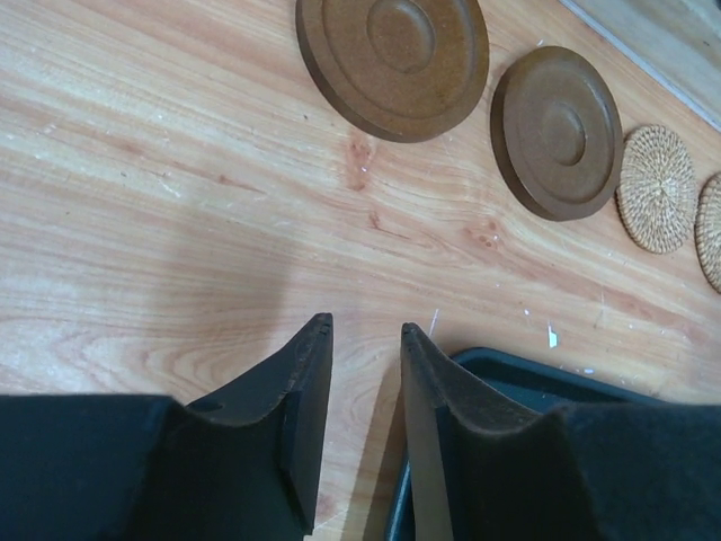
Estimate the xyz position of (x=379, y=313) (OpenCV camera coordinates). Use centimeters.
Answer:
(0.6, 2.0, 22.6)

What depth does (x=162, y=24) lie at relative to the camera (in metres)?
0.184

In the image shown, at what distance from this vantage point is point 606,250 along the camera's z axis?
0.306m

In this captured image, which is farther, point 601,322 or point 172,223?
point 601,322

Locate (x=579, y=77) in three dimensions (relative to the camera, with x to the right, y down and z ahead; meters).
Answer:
(0.138, -0.129, 0.284)

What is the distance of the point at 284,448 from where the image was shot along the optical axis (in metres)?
0.065

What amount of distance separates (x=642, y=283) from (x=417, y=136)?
218 millimetres

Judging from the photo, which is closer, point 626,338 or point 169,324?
point 169,324

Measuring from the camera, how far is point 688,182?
34.4 centimetres

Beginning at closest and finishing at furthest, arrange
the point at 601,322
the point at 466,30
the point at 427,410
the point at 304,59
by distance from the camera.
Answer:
1. the point at 427,410
2. the point at 304,59
3. the point at 466,30
4. the point at 601,322

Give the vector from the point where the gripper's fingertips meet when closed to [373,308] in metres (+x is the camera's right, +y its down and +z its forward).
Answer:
(0.004, -0.001, 0.075)

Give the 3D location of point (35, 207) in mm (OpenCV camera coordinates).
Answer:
(-124, -25, 162)

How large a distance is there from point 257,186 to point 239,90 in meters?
0.044

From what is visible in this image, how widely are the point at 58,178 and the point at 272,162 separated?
0.084 meters

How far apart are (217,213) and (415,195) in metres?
0.103

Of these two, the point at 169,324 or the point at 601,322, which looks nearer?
the point at 169,324

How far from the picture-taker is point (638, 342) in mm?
319

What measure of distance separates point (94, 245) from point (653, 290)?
36.2cm

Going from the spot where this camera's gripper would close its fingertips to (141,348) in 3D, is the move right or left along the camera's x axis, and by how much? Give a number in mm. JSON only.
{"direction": "left", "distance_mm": 91}

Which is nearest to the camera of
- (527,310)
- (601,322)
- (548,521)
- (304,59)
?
(548,521)

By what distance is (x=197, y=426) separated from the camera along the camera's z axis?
0.040 m

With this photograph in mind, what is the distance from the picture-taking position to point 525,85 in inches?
10.37

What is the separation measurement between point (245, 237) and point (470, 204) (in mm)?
130

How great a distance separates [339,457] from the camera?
0.701 feet

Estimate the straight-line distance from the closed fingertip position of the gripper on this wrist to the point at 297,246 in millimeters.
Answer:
74

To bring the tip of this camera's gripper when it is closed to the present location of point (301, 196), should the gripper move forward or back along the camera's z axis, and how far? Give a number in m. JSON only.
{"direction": "forward", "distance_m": 0.060}

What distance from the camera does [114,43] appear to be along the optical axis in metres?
0.175
